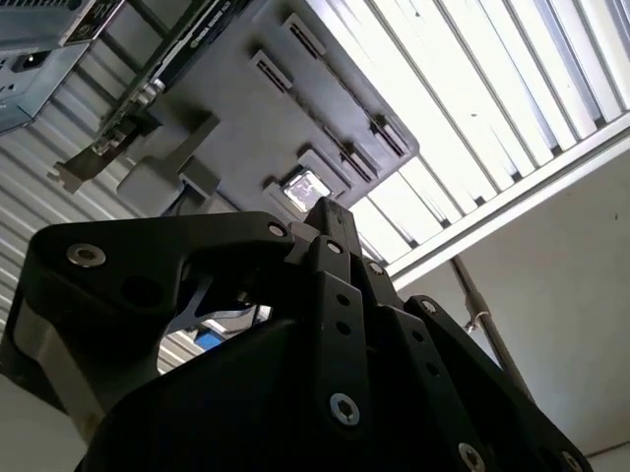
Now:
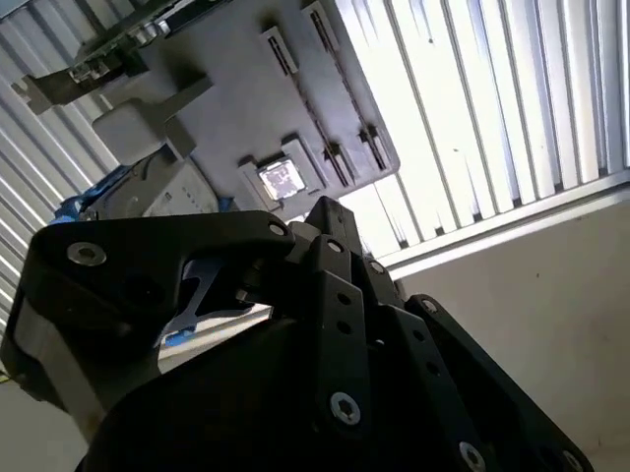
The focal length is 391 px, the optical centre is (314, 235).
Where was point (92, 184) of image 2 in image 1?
hidden
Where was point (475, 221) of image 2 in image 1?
[516, 181]
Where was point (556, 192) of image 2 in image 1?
[599, 127]
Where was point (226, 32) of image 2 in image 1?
[219, 69]
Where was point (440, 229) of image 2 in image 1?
[480, 199]
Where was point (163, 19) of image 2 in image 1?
[156, 77]
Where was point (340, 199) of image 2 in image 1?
[368, 195]
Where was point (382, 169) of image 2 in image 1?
[401, 155]
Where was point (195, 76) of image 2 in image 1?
[203, 117]
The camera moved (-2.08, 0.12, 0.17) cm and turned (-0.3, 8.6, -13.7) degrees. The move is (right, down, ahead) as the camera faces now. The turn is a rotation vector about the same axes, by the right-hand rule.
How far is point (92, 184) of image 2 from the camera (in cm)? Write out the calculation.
Match in image 1: hidden, so can't triangulate
Estimated depth ≈ 38.5 cm
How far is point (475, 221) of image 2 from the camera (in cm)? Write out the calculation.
Match in image 1: (516, 181)
Lens distortion: small
Corrected for the turn = (516, 181) rotated by (0.3, -8.6, 13.7) degrees = (454, 222)
Shift in x = 454 - 475 = -21 px
Pixels from centre = 454 - 314 = 140 px
Depth = (focal length × move right - pixels from centre × move ahead) / shift = (391 × (-2.08) - 140 × 0.17) / (-21) = (-813.28 - 23.8) / (-21) = -837.08 / (-21) = 39.9 cm
